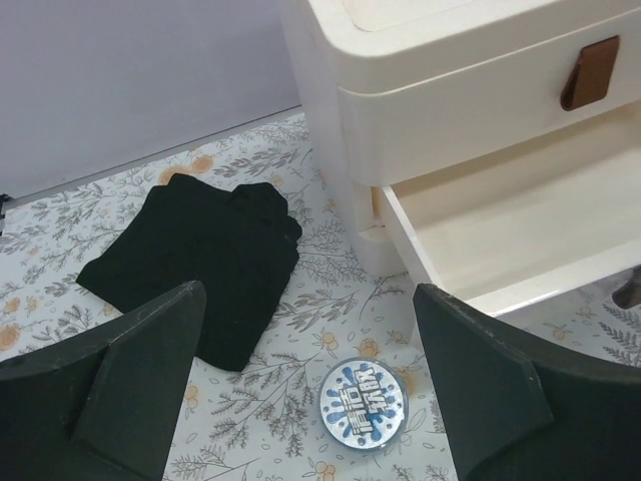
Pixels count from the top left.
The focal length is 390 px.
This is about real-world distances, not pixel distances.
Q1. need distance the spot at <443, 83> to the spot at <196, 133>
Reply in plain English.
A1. As the crow flies, the spot at <443, 83> to the spot at <196, 133> is 418 mm.

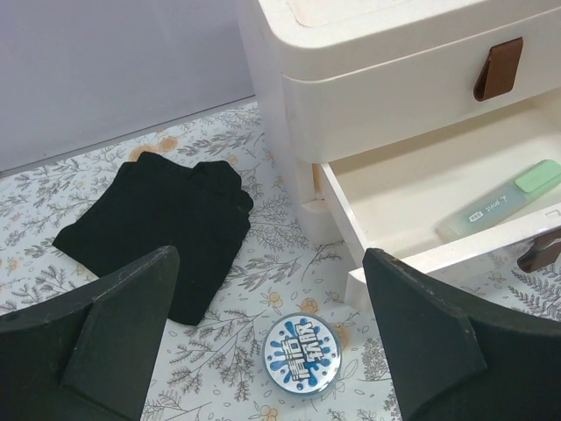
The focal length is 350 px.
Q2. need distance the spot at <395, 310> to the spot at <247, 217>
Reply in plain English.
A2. As the crow flies, the spot at <395, 310> to the spot at <247, 217> is 303 mm.

